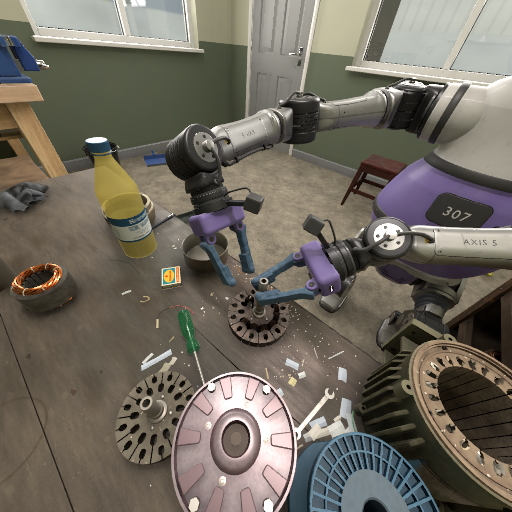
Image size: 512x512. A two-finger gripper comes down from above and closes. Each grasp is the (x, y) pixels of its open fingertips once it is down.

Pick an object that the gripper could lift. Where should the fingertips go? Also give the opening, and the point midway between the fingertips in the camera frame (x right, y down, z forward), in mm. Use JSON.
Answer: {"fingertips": [[173, 294], [174, 264]], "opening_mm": 88, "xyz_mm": [-188, 52, 480]}

